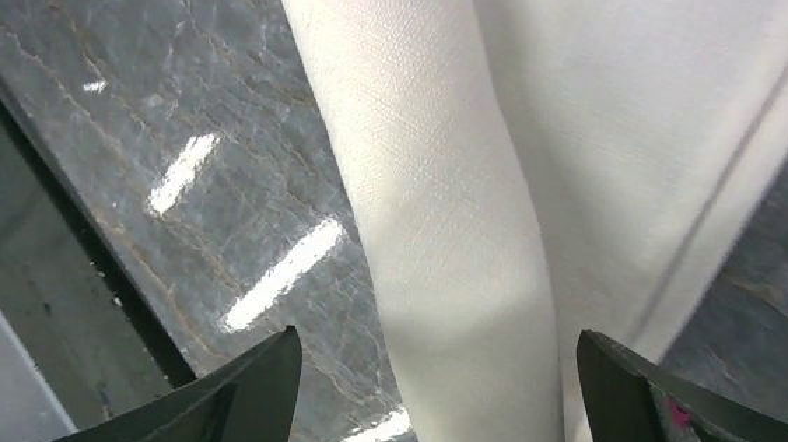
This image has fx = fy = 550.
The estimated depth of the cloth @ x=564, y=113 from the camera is 15.4 centimetres.
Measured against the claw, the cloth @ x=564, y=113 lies right.
